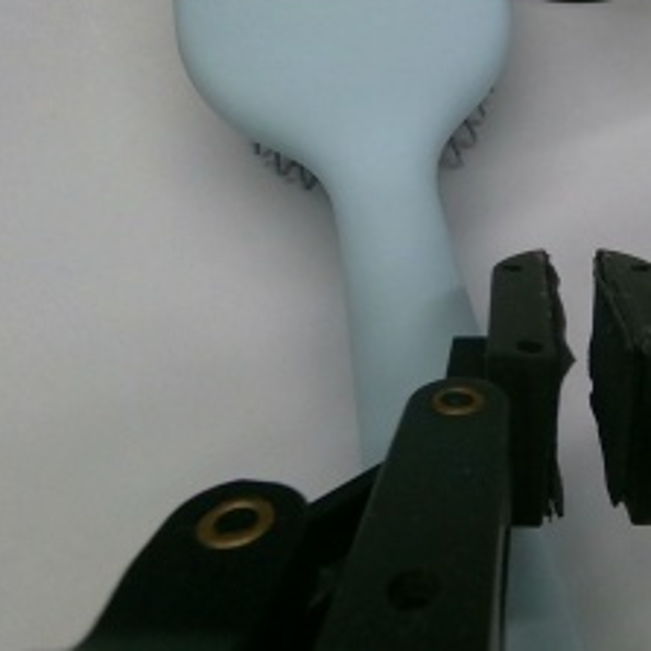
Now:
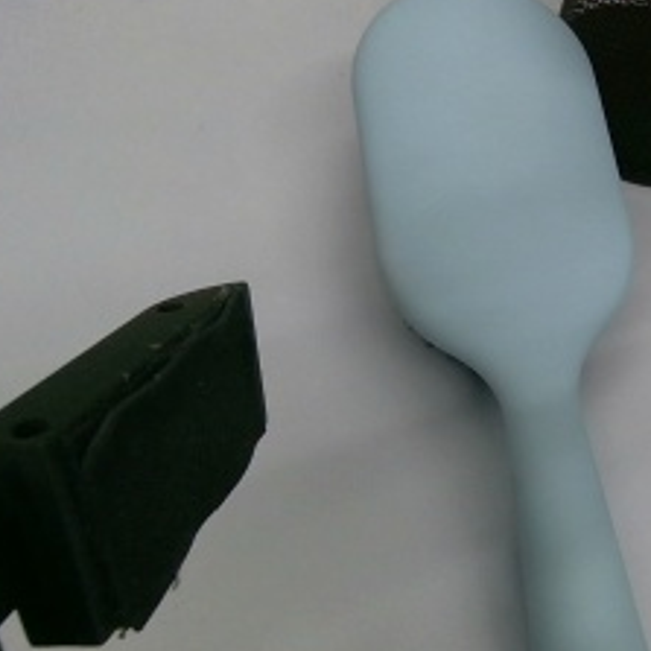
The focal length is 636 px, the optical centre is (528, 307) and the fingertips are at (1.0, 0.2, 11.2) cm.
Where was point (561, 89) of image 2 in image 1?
out of view
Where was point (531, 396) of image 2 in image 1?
[364, 179]
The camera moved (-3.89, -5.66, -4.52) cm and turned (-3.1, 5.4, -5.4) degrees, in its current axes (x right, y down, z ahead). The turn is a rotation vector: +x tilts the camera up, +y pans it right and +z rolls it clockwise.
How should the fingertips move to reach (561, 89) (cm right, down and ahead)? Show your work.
Match in image 1: out of view, so can't triangulate
Depth ~ 18.2 cm
Right of the camera = (x - centre x) * depth / focal length = (561 - 528) * 18.2 / 636 = 0.9 cm
Down from the camera = (y - centre y) * depth / focal length = (89 - 307) * 18.2 / 636 = -6.2 cm
From the fingertips = (right, down, depth) - fingertips = (0.9, -6.2, 18.2) - (1.0, 0.2, 11.2) = (-0.1, -6.4, 7.0) cm
Would closing now pinch that exact spot? no
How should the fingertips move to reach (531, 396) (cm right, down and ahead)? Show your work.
Match in image 1: (364, 179)
Lens distortion: small
With the camera's turn undone = (364, 179) rotated by (3.1, -5.4, 5.4) degrees = (311, 120)
Shift in y = 120 - 396 = -276 px
Pixels from centre = 120 - 307 = -187 px
Depth = (focal length * move down - pixels from centre * move ahead) / shift = (636 * (-5.66) - (-187) * (-4.52)) / (-276) = (-3599.76 - 845.24) / (-276) = -4445 / (-276) = 16.1 cm
Right of the camera = (x - centre x) * depth / focal length = (531 - 528) * 16.1 / 636 = 0.1 cm
Down from the camera = (y - centre y) * depth / focal length = (396 - 307) * 16.1 / 636 = 2.3 cm
From the fingertips = (right, down, depth) - fingertips = (0.1, 2.3, 16.1) - (1.0, 0.2, 11.2) = (-0.9, 2.1, 4.9) cm
Would closing now pinch that exact spot? no
